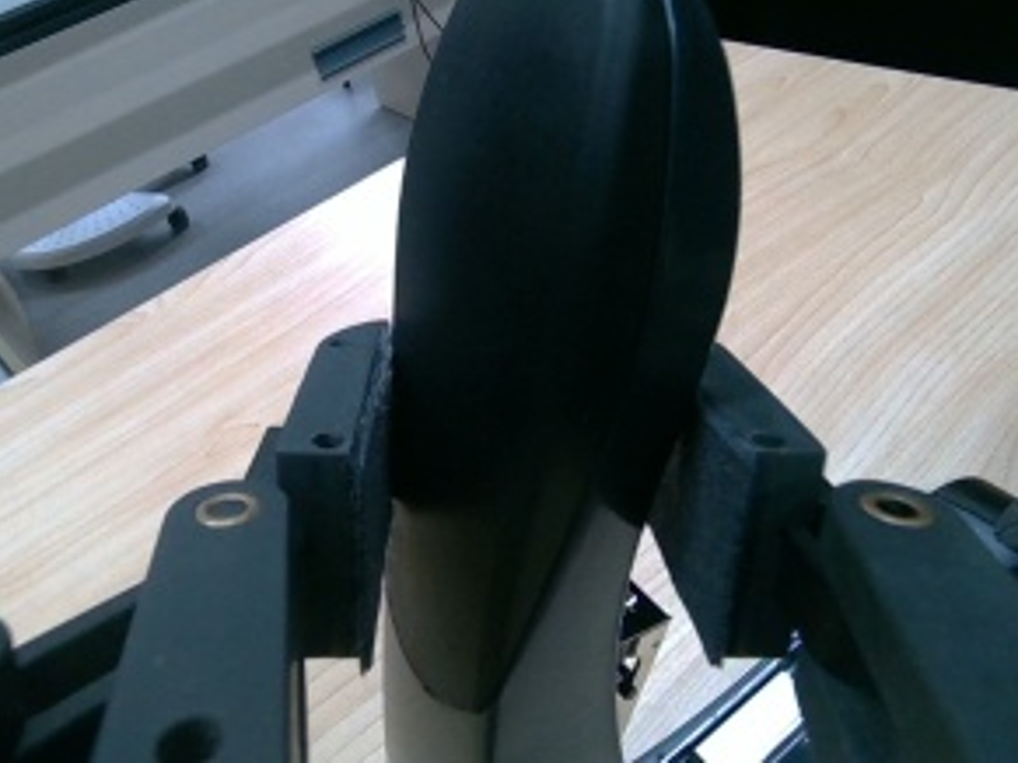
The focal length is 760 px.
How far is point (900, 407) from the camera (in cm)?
31.8
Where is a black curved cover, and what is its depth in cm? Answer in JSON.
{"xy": [571, 180], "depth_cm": 7.1}
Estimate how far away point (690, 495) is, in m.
0.085
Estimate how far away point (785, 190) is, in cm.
44.9
